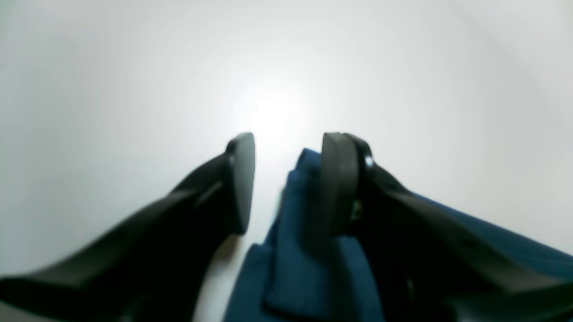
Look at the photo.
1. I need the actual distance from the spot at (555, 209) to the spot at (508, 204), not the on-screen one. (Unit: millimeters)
About 44 millimeters, straight-line.
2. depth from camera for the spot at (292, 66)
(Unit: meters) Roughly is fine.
Close to 0.17 meters.
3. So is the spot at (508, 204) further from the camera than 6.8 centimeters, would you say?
yes
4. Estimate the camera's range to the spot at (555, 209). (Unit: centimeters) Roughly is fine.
Depth: 18 centimeters.
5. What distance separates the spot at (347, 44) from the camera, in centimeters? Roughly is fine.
18 centimeters or so.
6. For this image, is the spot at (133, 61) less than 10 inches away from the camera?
yes
